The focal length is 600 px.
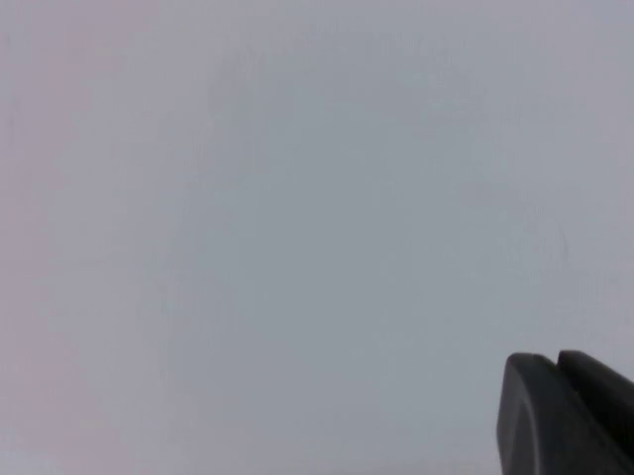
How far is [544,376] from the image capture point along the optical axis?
3.97 inches

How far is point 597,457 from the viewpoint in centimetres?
7.7

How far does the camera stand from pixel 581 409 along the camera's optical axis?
0.09 meters

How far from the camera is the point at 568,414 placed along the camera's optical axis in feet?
0.29

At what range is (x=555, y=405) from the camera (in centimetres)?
9.1

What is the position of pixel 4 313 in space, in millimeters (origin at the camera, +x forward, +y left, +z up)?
(543, 282, -62)

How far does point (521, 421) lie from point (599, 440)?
2.0 cm

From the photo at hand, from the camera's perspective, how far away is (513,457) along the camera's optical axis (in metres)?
0.11

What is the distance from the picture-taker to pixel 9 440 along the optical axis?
1.827 ft

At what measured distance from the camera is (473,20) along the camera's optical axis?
19.28 inches

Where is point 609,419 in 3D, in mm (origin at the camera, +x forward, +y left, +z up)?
(93, -44, -27)

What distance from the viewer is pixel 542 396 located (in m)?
0.09

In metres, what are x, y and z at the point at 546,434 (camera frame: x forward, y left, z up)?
(0.084, -0.031, -0.026)
